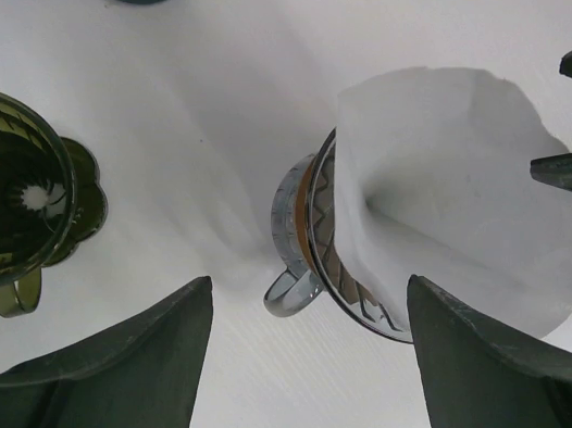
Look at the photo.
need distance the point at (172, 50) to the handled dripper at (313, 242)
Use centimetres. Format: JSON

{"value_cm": 21.9}

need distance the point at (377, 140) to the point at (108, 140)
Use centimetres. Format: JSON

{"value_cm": 22.1}

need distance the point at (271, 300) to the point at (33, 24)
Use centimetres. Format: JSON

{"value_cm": 25.0}

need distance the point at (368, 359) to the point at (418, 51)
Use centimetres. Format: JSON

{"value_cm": 25.1}

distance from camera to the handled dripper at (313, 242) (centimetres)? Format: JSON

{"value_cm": 16.9}

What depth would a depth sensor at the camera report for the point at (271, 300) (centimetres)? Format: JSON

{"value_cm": 26.5}

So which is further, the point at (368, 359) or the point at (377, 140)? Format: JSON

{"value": "point at (368, 359)"}

